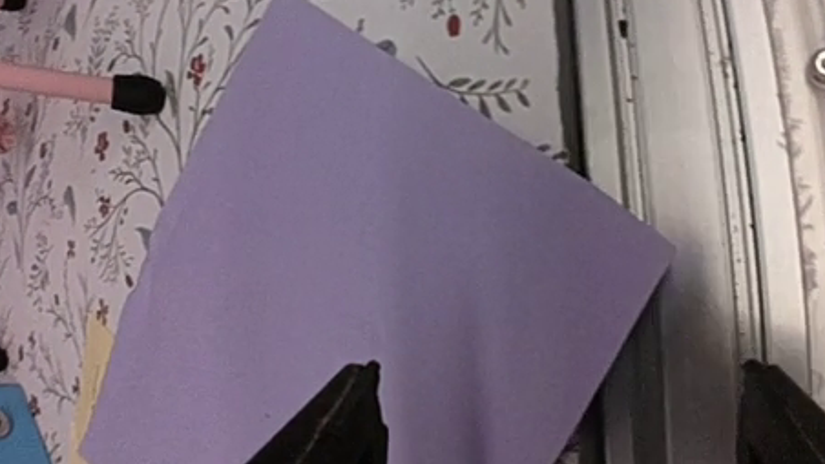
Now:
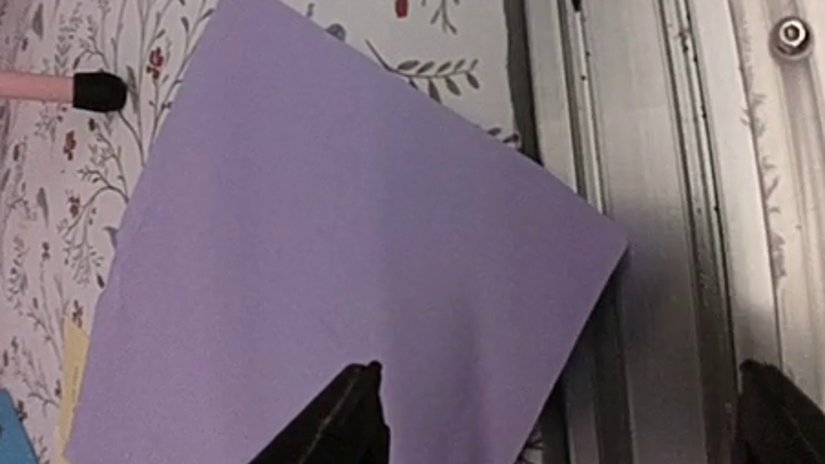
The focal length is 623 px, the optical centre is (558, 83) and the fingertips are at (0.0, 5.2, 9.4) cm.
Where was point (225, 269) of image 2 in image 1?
[262, 272]
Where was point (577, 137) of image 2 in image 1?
[622, 155]
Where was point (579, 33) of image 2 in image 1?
[625, 58]
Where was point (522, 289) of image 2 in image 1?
[566, 299]
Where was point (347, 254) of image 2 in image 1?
[388, 260]
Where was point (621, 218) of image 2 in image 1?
[664, 232]
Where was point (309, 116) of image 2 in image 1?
[356, 126]
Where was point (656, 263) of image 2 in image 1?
[696, 277]
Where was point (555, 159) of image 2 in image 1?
[602, 176]
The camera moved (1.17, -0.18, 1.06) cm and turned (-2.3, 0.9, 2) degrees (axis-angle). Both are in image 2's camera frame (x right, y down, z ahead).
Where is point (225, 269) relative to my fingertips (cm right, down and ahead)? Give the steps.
In image 1: (262, 272)
Lens distortion: too large to triangulate
Depth ≈ 21.1 cm
Right of the camera ≈ -12.9 cm
Down from the camera ≈ 7.2 cm
Offset = (right, down, depth) − fingertips = (-12.9, 7.2, 21.1) − (0.0, 5.2, 9.4) = (-12.9, 2.0, 11.7) cm
Between the fingers? no
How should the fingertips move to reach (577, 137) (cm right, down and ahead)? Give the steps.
In image 1: (622, 155)
Lens distortion: small
Without the rotation = (622, 155) rotated by (2.3, -0.9, -2) degrees = (614, 128)
Parallax in x = 614 − 577 = 37 px
Pixels from centre = 614 − 558 = 56 px
Depth = (focal length × move right − pixels from centre × move ahead) / parallax = (623 × 1.17 − 56 × 1.06) / 37 = (728.91 − 59.36) / 37 = 669.55 / 37 = 18.1 cm
Right of the camera = (x − centre x) × depth / focal length = (577 − 558) × 18.1 / 623 = 0.6 cm
Down from the camera = (y − centre y) × depth / focal length = (137 − 83) × 18.1 / 623 = 1.6 cm
Offset = (right, down, depth) − fingertips = (0.6, 1.6, 18.1) − (0.0, 5.2, 9.4) = (0.6, -3.6, 8.7) cm
Between the fingers? no
